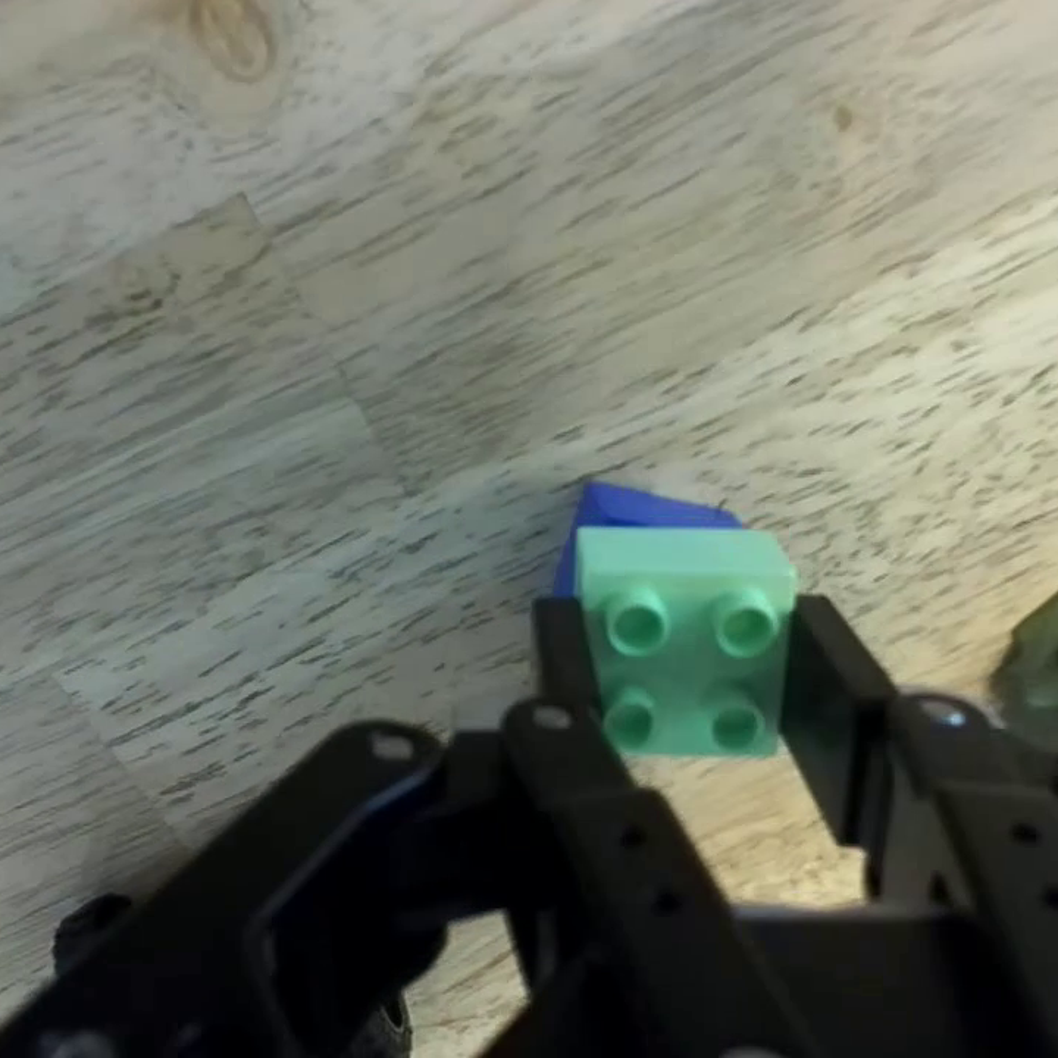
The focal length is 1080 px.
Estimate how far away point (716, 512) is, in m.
0.209
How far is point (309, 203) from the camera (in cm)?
18.4
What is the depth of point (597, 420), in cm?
20.3
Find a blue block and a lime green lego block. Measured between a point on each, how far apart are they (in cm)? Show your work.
Blue block: pixel (623, 509), depth ≈ 19.5 cm
Lime green lego block: pixel (689, 589), depth ≈ 16.0 cm
Offset across the image ≈ 1.4 cm
Depth offset = 19.5 − 16.0 = 3.5 cm
Total distance = √(offset across the image² + depth offset²) = √(1.4² + 3.5²) = 3.8 cm
